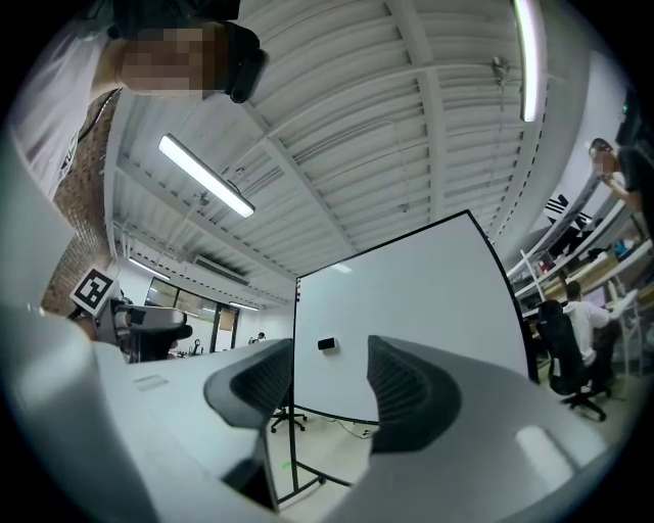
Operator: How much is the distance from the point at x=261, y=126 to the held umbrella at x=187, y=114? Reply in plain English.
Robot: No held umbrella in view, so I can't say.
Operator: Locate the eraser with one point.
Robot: x=328, y=345
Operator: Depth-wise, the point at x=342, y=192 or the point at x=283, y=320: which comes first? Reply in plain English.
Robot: Looks like the point at x=342, y=192.
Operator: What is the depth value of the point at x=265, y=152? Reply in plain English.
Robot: 1.41m, roughly.
